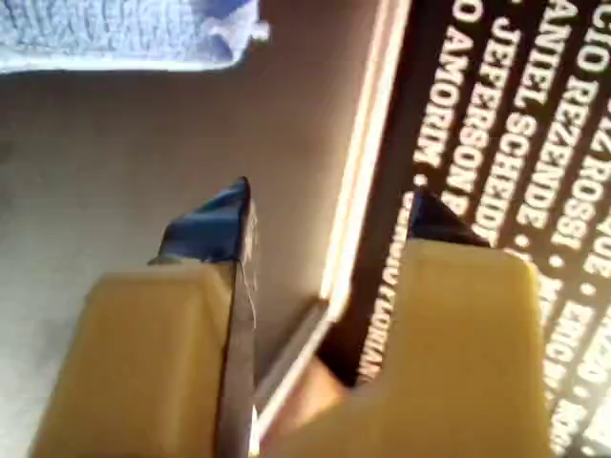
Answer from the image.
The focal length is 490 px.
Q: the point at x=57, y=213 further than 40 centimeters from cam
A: No.
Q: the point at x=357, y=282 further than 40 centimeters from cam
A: Yes.
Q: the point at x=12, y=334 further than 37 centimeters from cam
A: No.
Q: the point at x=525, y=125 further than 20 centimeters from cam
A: Yes.
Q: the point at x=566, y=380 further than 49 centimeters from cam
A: Yes.
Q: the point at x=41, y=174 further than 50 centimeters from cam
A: No.
